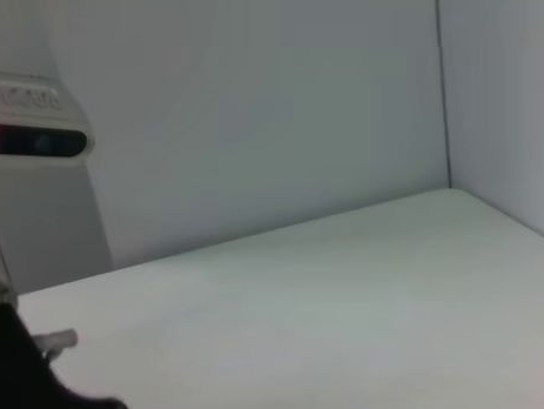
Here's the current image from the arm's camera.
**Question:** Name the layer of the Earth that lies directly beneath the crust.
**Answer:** The mantle lies directly beneath the Earth's crust.

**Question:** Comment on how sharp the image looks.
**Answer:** The image is soft and slightly blurry, with little fine detail.

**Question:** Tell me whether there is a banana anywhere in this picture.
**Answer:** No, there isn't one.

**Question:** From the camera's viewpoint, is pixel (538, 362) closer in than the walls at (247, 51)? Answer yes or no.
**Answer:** Yes.

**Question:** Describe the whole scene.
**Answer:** A mostly bare, pale surface stretches across the lower part of the view, with plain whitish-grey walls meeting at a corner behind it. At the left edge there is a light-coloured device with a dark, glossy panel, and below it a black shape with a small grey piece beside it.

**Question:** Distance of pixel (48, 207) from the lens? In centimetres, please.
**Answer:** Roughly 81.7 centimetres.

